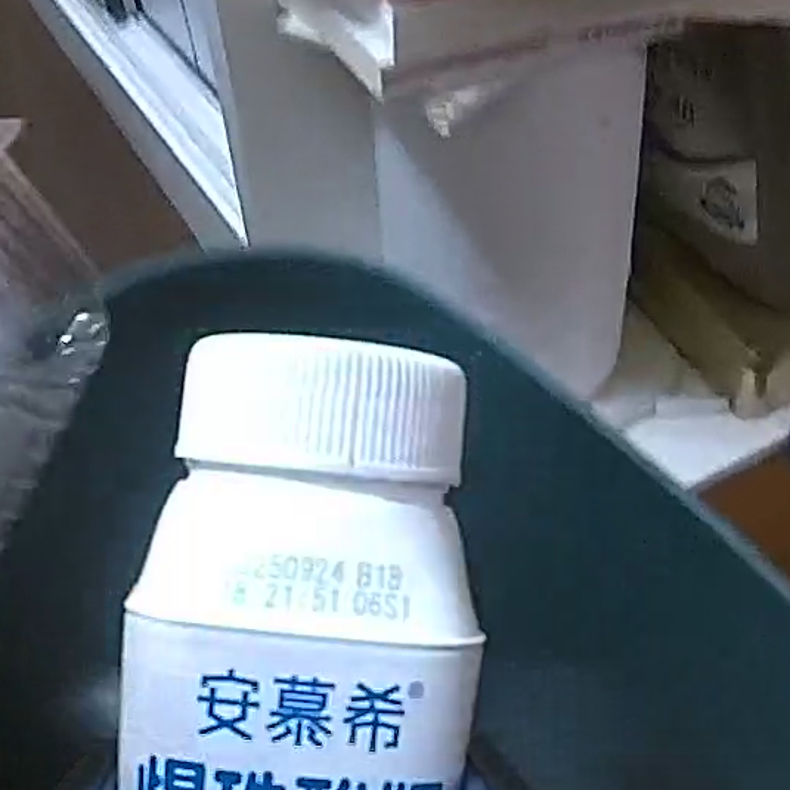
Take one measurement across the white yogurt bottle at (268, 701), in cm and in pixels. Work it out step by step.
Actual size ≈ 3.8 cm
Edge pixels: (120, 694), (473, 711)
Size in pixels = sqrt((473 - 120)^2 + (711 - 694)^2) = 353 px
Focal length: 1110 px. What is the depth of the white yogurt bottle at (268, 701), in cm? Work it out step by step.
Depth = focal length * actual size / size in pixels = 1110 * 3.8 / 353 = 11.9 cm
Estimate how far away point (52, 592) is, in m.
0.312
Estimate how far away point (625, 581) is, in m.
0.238
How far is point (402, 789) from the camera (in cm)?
11.5
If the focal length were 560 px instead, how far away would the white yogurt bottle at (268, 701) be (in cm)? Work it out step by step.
Depth = focal length * actual size / size in pixels = 560 * 3.8 / 353 = 6.0 cm
